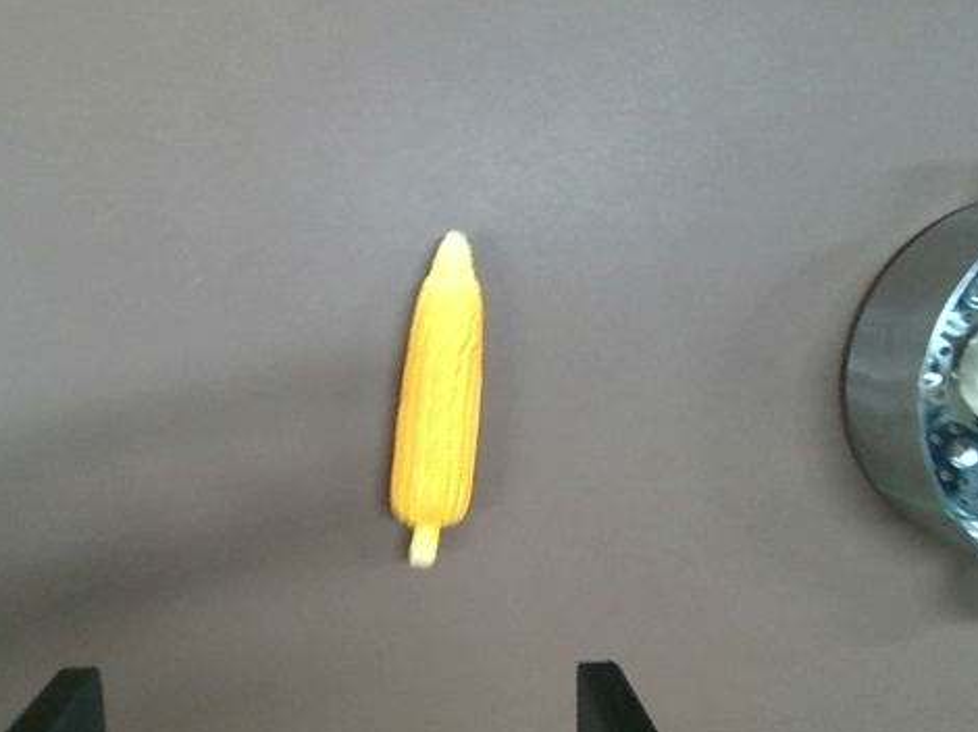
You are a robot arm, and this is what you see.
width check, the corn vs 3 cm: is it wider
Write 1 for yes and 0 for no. 1
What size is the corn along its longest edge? 21.3 cm
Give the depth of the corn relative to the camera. 47.8 cm
